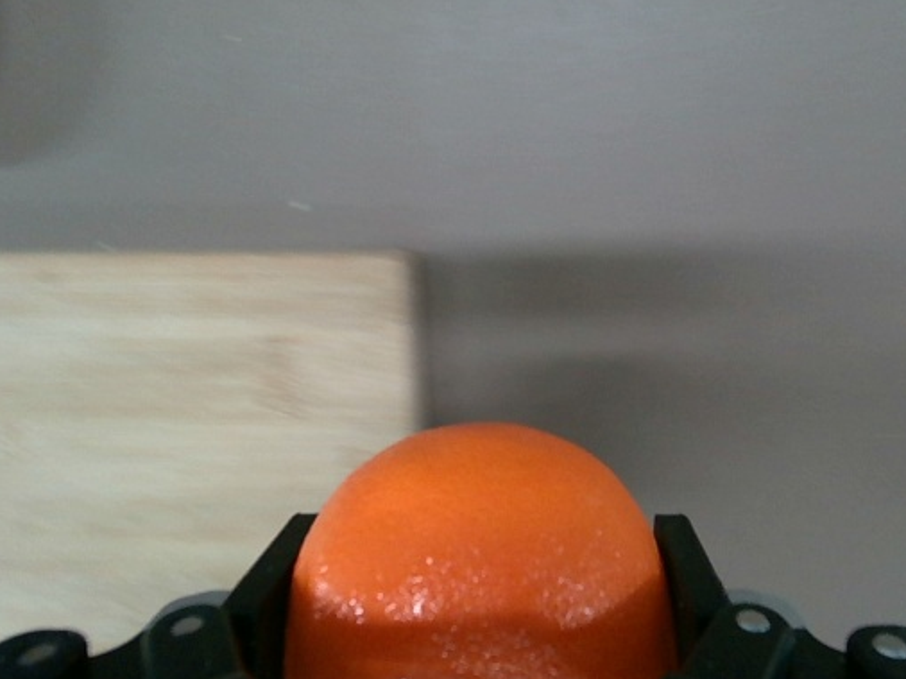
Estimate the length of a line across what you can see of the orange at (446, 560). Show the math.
True size ≈ 6.7 cm
Opposite edges: (298, 560), (659, 560)
Size in pixels = 659 − 298 = 361 px
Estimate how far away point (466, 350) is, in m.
0.31
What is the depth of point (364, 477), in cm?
13.8
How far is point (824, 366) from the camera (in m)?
0.30
